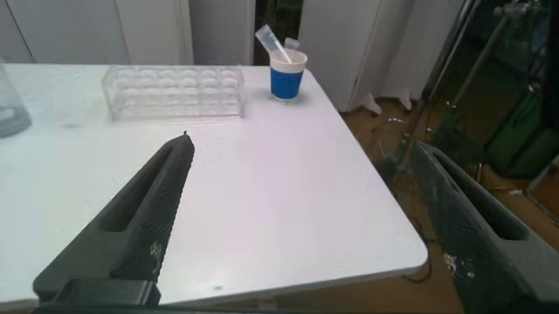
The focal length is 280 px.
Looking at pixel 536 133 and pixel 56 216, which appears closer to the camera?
pixel 56 216

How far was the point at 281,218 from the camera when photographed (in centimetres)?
37.7

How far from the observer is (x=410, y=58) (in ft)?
6.380

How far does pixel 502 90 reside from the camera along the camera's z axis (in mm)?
1704

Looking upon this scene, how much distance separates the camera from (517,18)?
45.01 inches

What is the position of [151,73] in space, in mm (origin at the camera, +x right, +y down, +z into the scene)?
(-231, -158, 517)

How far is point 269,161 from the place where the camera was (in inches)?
18.14

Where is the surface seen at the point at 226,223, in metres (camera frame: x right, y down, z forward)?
(-0.065, 0.081, 0.362)

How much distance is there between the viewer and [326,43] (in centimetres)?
161.8

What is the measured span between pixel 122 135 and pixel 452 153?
61.92 inches

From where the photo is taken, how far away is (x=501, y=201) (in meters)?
1.493

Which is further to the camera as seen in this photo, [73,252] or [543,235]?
[543,235]

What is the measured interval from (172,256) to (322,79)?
1.620 meters

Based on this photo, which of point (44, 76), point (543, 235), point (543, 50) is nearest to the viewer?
point (44, 76)

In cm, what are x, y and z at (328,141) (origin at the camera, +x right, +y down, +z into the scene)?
(9.3, -3.3, 51.6)

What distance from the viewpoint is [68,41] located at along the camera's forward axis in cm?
124.4

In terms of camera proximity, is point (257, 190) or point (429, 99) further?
point (429, 99)

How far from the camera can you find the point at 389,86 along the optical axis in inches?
81.83

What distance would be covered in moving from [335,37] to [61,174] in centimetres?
153.5

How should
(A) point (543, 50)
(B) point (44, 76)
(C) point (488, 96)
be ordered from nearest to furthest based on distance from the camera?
1. (B) point (44, 76)
2. (A) point (543, 50)
3. (C) point (488, 96)

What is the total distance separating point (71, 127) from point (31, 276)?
27.6cm

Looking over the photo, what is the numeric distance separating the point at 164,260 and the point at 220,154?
193 millimetres

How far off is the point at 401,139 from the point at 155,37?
3.705ft
